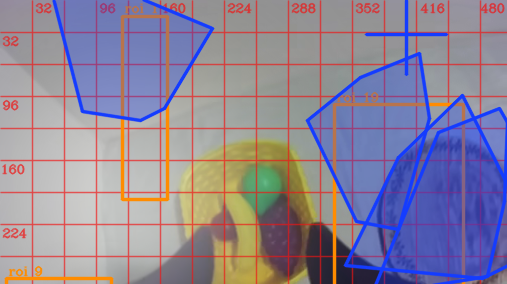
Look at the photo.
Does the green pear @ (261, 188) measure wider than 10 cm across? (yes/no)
no
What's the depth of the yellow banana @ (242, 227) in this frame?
about 45.6 cm
